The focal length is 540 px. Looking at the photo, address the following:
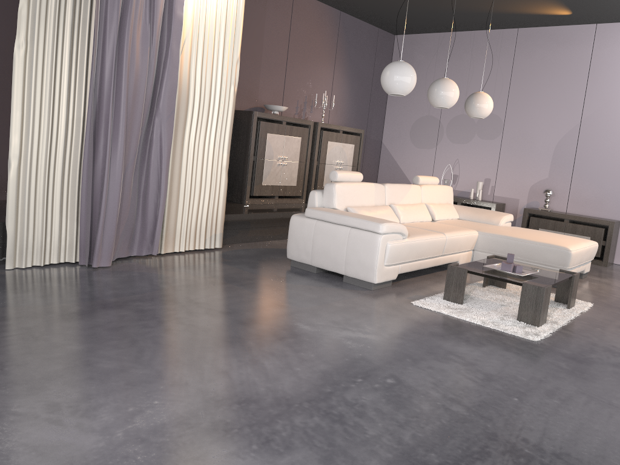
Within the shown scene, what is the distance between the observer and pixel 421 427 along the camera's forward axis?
2085 millimetres

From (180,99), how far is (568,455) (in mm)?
3641

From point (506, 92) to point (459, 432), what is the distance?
21.2ft

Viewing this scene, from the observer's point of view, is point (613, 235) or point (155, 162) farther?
point (613, 235)

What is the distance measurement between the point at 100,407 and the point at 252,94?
16.6 feet

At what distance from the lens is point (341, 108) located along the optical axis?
798 cm

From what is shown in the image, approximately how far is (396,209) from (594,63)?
12.3ft

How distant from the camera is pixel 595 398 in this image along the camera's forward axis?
8.35 feet

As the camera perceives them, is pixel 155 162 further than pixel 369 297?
Yes

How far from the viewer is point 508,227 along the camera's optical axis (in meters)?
5.75

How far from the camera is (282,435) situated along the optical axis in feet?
6.31

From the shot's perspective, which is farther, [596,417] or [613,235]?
[613,235]

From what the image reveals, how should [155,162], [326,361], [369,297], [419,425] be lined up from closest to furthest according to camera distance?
[419,425], [326,361], [369,297], [155,162]

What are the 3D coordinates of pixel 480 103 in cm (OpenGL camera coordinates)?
(185, 111, -582)

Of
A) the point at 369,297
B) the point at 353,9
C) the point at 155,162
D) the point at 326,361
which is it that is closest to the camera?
the point at 326,361

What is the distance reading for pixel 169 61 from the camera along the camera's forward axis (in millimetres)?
4121

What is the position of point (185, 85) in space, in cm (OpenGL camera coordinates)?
(-103, 100, -444)

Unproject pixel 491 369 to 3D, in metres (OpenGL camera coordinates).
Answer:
(0.94, -0.84, -2.78)

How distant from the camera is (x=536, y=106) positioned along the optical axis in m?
7.35

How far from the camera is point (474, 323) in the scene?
354 centimetres

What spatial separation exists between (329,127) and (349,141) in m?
0.50

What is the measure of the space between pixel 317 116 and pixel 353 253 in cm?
379

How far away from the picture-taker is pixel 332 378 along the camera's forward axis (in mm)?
2442
